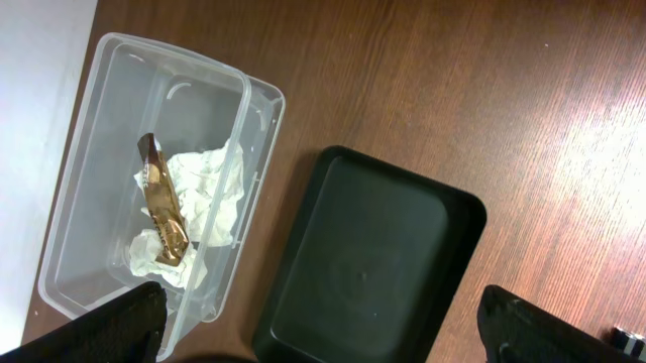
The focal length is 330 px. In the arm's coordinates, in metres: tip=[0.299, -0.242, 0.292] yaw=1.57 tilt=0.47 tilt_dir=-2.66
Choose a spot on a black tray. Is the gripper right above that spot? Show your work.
Black tray: at (387, 230)
Spot straight below the gripper: (379, 207)
Gap right in the image ≈ 0.008 m
Gap up in the image ≈ -0.027 m
Image right, in the arm's axes = (cos(yaw), sin(yaw)) = (cos(1.57), sin(1.57)) = (0.001, 1.000)
Image up, in the arm's axes = (-sin(yaw), cos(yaw)) = (-1.000, 0.001)
Move = gap right × image right + gap up × image up = 0.008 × (0.001, 1.000) + (-0.027) × (-1.000, 0.001) = (0.027, 0.008) m
Target = tip + move = (0.299, -0.242) + (0.027, 0.008) = (0.326, -0.234) m
Length of the move = √(0.027² + 0.008²) = 0.028 m
Lined up (within 0.02 m)? 0.028 ≥ 0.02, so no
